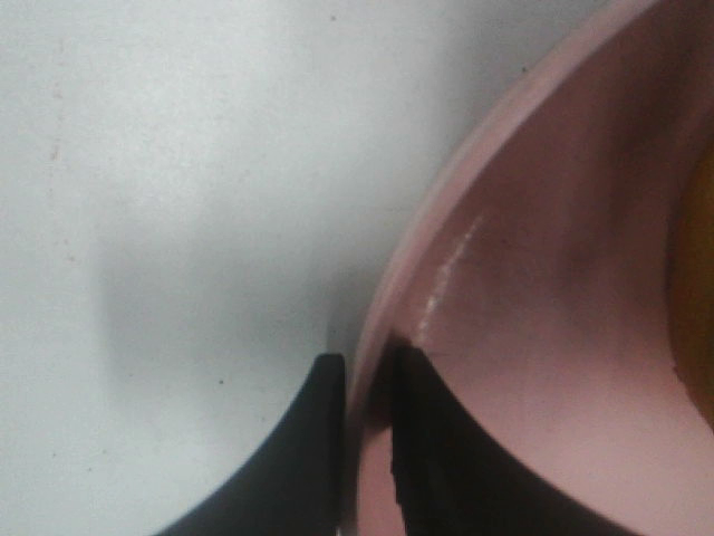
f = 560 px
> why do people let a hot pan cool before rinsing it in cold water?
The sudden temperature change can warp the pan.
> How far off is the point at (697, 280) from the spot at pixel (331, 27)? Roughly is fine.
About 4 inches.
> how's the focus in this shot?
Soft and a bit blurry
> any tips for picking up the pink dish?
Grip the rim and keep it level
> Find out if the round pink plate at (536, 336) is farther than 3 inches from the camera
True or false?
True.
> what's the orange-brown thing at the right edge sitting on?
It's sitting on the pink plate.
